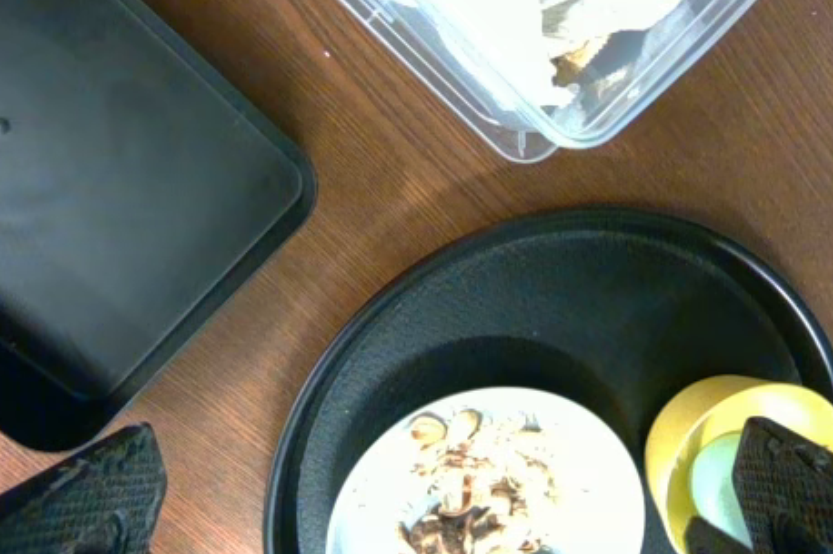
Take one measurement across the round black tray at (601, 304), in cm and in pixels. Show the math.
Physical size ≈ 30.5 cm
Edge pixels: (283, 432), (791, 290)
Apparent size = √((791 - 283)² + (432 - 290)²) = 527 px
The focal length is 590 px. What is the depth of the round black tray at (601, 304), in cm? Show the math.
Depth = focal length · physical size / apparent size = 590 · 30.5 / 527 = 34.1 cm
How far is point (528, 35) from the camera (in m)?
0.28
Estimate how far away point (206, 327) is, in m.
0.31
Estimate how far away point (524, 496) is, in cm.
33.9
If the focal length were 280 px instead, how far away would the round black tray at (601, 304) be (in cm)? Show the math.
Depth = focal length · physical size / apparent size = 280 · 30.5 / 527 = 16.2 cm
